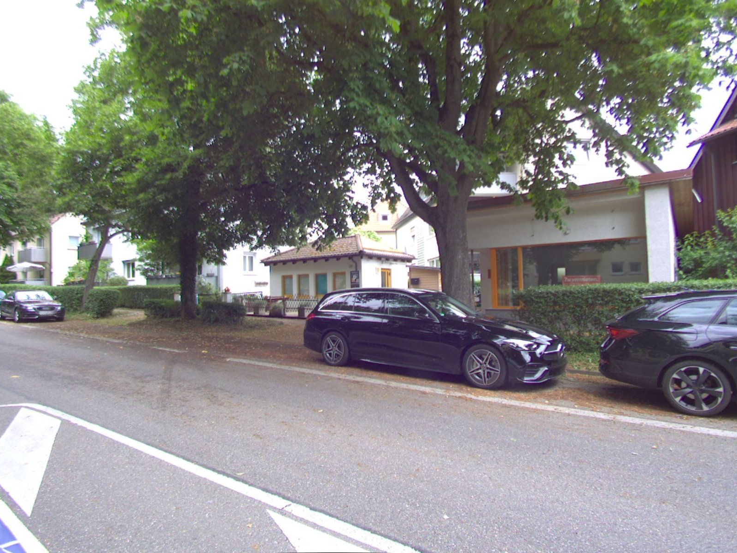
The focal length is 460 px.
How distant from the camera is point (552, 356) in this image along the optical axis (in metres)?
6.68

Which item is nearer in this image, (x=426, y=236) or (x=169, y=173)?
(x=169, y=173)

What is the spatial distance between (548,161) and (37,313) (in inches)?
801

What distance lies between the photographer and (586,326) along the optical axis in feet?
29.3

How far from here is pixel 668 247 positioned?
40.2 feet

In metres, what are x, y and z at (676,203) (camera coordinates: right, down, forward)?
(8.72, -2.02, 13.72)

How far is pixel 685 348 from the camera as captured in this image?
18.3ft

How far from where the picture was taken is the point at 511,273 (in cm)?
1662

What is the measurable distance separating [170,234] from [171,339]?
3.50 meters

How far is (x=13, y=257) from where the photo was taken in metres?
46.4

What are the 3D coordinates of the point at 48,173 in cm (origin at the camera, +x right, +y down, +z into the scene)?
(-1152, -360, 1574)

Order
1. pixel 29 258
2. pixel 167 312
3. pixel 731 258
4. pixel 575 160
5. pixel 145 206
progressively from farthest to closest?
pixel 29 258, pixel 167 312, pixel 731 258, pixel 145 206, pixel 575 160

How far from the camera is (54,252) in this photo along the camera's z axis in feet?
135

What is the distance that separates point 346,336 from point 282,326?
833 cm

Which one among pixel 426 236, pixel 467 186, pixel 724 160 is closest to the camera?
pixel 467 186

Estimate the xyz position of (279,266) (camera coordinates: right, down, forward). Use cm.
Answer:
(-474, -52, 2405)

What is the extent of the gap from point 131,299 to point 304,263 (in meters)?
12.0

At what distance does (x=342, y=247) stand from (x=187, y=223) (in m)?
8.10

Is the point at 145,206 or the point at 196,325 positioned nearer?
the point at 145,206

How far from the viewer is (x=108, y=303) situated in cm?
2063

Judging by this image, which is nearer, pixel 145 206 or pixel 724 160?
pixel 145 206

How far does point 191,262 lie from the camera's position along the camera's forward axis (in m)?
16.4

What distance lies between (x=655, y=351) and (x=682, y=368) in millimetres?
311
